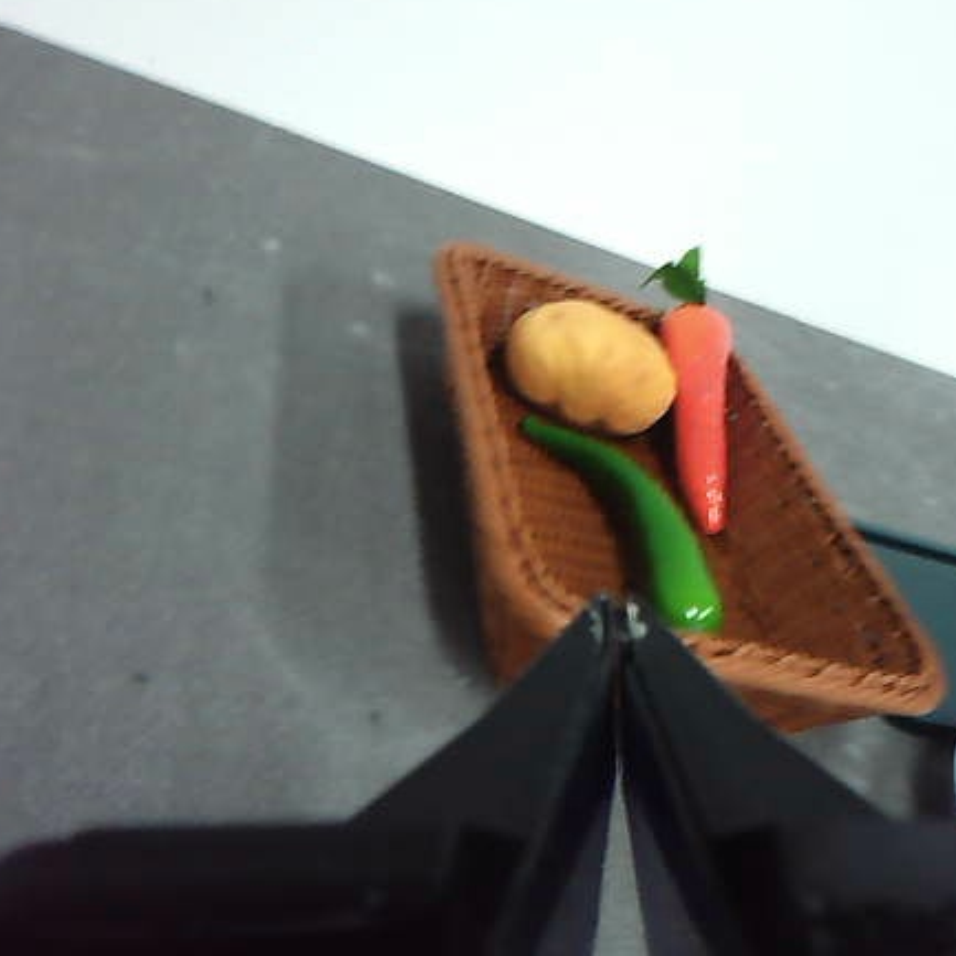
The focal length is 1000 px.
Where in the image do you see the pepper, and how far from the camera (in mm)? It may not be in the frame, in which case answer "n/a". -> <661, 526>, 434mm
